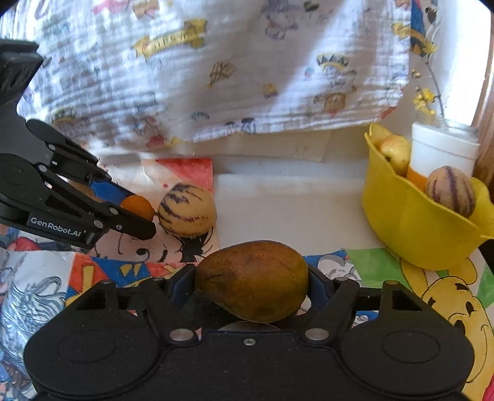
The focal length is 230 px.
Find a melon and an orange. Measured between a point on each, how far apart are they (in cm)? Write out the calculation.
Melon: pixel (187, 210), depth ≈ 19.6 cm
Orange: pixel (137, 207), depth ≈ 17.9 cm
Difference across the image ≈ 4.0 cm
Depth difference = 19.6 - 17.9 = 1.7 cm
Straight-line distance = √(difference across the image² + depth difference²) = √(4.0² + 1.7²) = 4.3 cm
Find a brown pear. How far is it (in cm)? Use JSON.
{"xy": [253, 279], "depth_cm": 11.0}
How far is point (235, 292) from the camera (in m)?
0.112
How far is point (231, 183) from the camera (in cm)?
29.3
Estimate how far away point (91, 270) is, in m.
0.163
